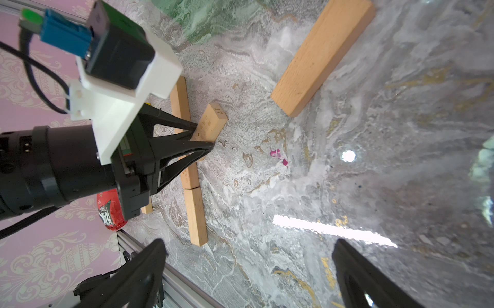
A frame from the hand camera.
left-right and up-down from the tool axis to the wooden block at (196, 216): Left by 7.2 centimetres, down by 9.6 centimetres.
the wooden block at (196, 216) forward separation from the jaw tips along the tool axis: 11.5 centimetres.
